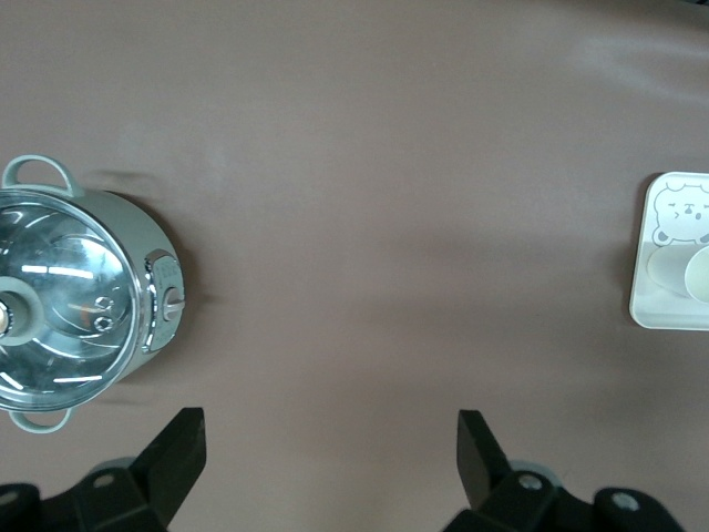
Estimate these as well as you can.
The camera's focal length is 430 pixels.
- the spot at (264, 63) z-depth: 55 cm
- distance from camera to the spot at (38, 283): 51 cm
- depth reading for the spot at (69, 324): 52 cm
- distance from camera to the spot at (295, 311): 60 cm
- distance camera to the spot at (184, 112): 56 cm
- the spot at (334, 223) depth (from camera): 58 cm
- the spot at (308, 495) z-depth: 64 cm
